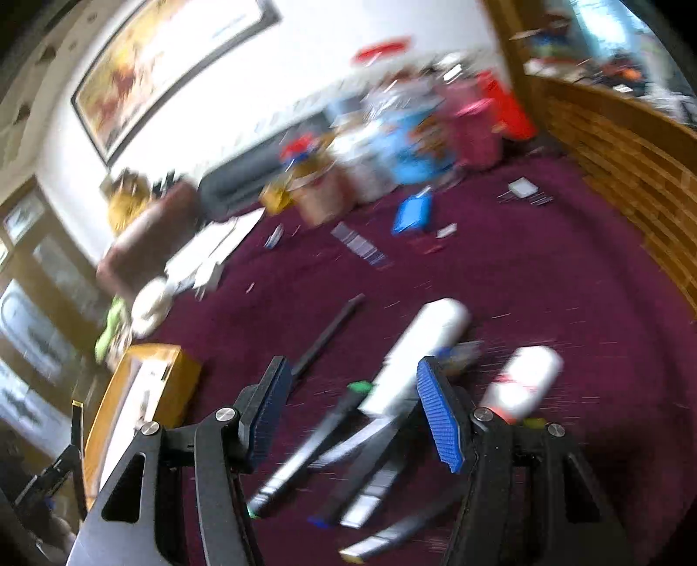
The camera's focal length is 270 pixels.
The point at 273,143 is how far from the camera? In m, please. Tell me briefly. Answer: The depth of the point at 273,143 is 1.305 metres.
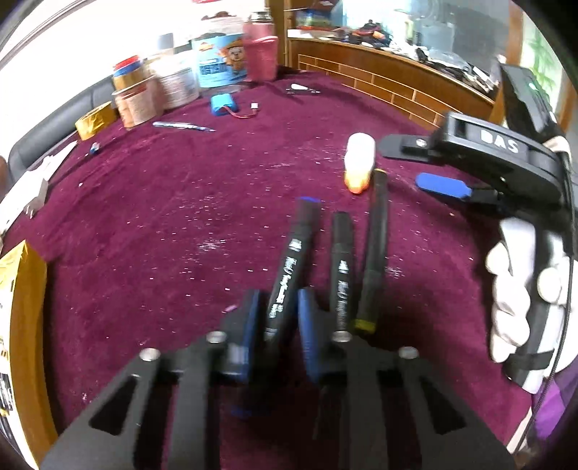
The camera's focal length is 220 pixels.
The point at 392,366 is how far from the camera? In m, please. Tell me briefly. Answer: The depth of the point at 392,366 is 0.061 metres.
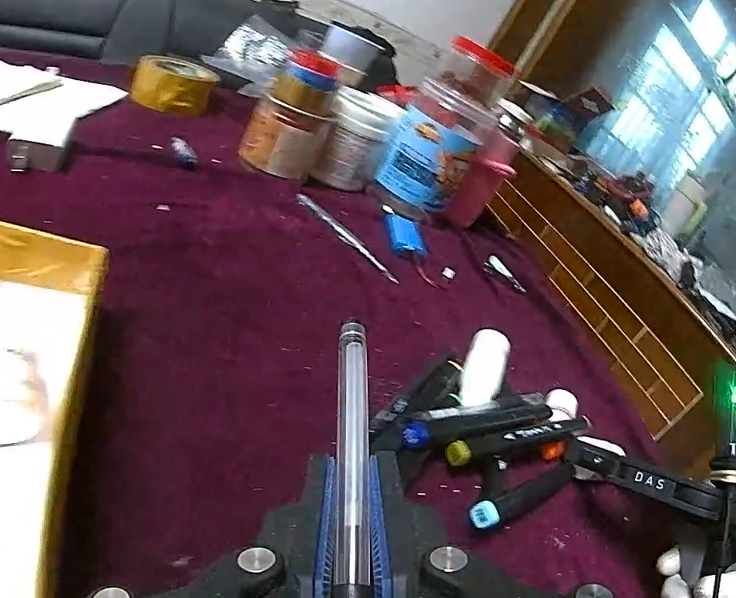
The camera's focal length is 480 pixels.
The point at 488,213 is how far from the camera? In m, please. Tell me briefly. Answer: The depth of the point at 488,213 is 0.715 metres.
